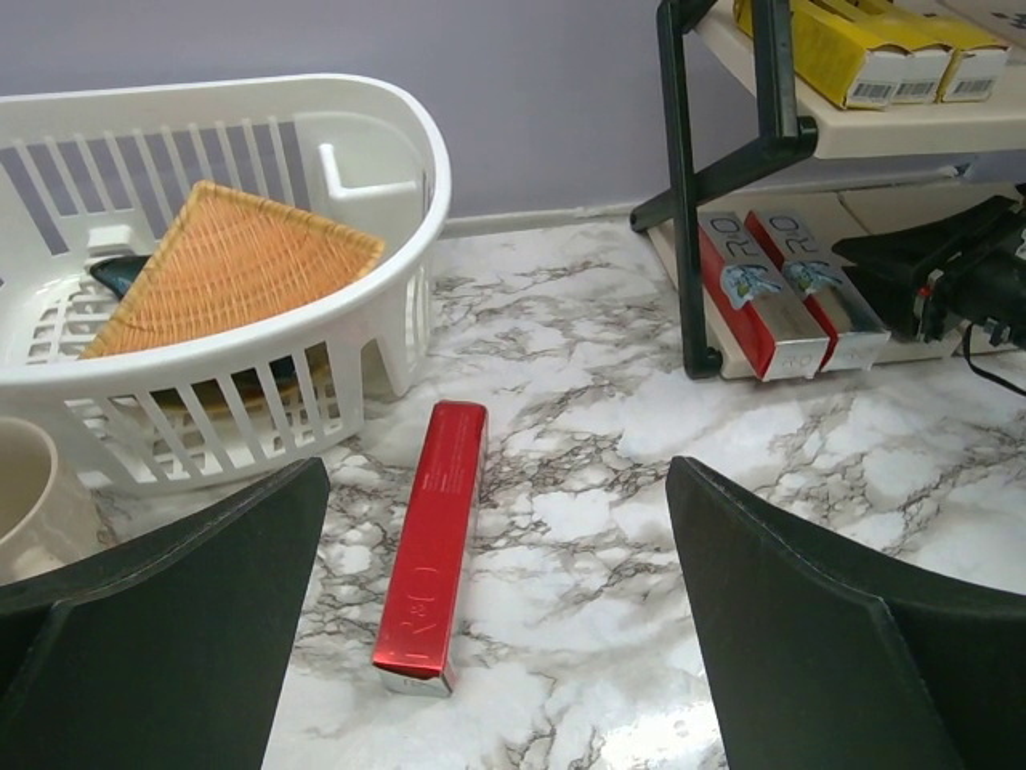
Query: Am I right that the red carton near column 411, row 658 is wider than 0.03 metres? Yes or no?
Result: Yes.
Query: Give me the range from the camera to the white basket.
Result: Its depth is about 0.536 metres.
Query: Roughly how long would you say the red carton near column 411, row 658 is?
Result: About 0.191 metres.
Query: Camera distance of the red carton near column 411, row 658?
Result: Depth: 0.342 metres.
